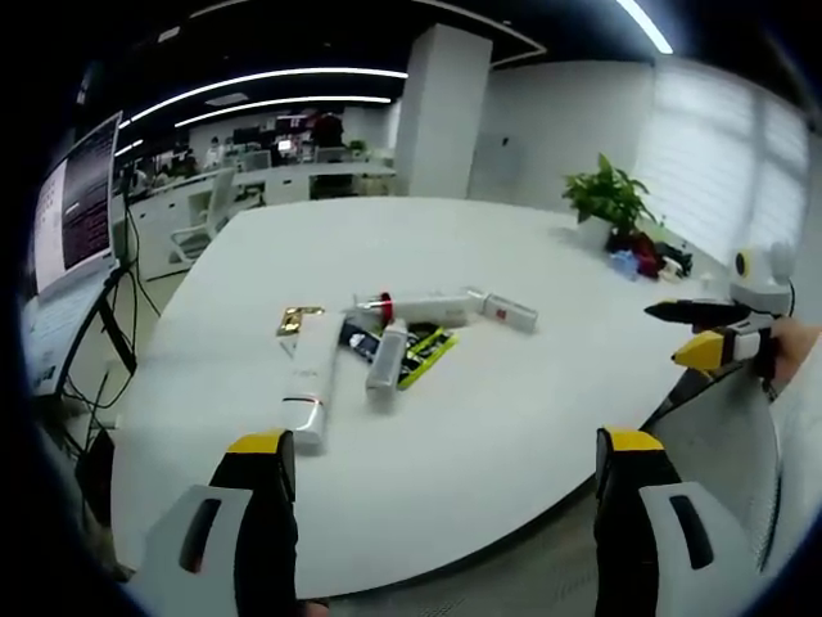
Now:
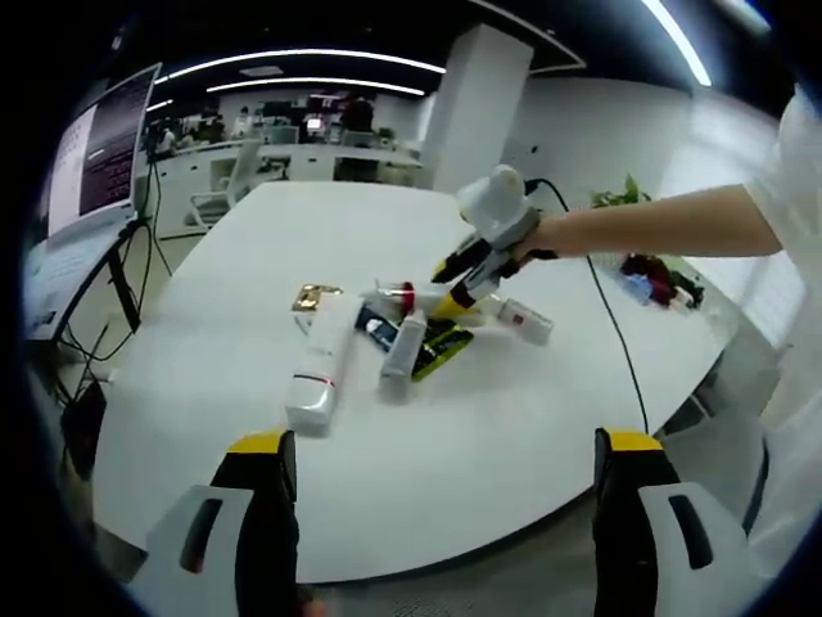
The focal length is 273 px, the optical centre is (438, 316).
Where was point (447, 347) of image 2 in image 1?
[432, 352]
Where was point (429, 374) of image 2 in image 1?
[416, 381]
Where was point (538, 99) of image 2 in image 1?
[503, 91]
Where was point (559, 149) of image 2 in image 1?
[530, 138]
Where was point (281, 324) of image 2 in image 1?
[268, 350]
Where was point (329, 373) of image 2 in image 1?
[316, 393]
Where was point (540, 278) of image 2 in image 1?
[520, 268]
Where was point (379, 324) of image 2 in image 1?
[362, 338]
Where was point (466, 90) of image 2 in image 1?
[430, 91]
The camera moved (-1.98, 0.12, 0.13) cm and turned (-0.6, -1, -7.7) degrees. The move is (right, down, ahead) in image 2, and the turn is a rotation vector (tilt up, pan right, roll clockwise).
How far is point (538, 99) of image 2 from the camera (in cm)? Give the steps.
Match in image 1: (503, 91)
Lens distortion: too large to triangulate
Estimated depth ~ 244.0 cm
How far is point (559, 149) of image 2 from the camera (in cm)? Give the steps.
Match in image 1: (530, 138)
Lens distortion: too large to triangulate
Estimated depth ~ 240.7 cm
